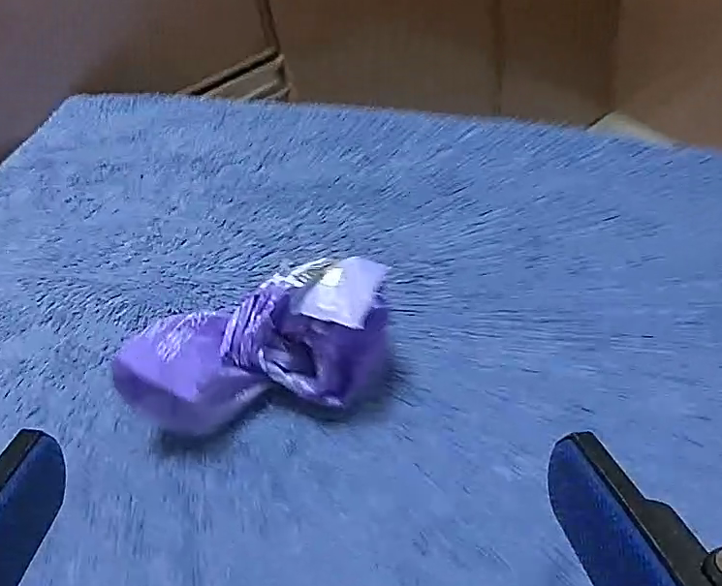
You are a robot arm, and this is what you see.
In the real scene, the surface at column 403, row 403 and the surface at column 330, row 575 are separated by 6.3 centimetres, point to point.
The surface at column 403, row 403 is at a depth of 20.0 centimetres.
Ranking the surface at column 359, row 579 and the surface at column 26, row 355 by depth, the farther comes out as the surface at column 26, row 355.
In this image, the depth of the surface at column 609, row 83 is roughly 87.9 centimetres.
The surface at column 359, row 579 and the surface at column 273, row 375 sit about 7.2 centimetres from each other.
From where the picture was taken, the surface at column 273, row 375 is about 19.3 centimetres away.
